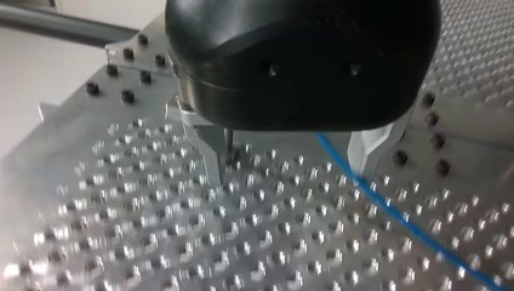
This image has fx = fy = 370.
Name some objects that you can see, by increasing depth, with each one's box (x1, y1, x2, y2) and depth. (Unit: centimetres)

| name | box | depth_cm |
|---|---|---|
| black bolt | [19, 263, 32, 275] | 18.6 |
| black bolt | [150, 258, 161, 269] | 19.5 |
| black bolt | [79, 239, 91, 251] | 20.0 |
| black bolt | [435, 160, 451, 177] | 26.9 |
| black bolt | [393, 150, 409, 166] | 27.0 |
| black bolt | [121, 90, 136, 104] | 29.1 |
| black bolt | [430, 133, 446, 150] | 29.2 |
| black bolt | [85, 82, 99, 96] | 29.3 |
| black bolt | [424, 113, 439, 127] | 31.2 |
| black bolt | [105, 64, 119, 76] | 31.5 |
| black bolt | [139, 70, 152, 84] | 31.5 |
| black bolt | [421, 92, 435, 108] | 33.3 |
| black bolt | [155, 55, 166, 67] | 33.4 |
| black bolt | [122, 47, 135, 61] | 33.6 |
| black bolt | [138, 34, 149, 46] | 35.9 |
| black metal tube | [0, 4, 138, 47] | 43.5 |

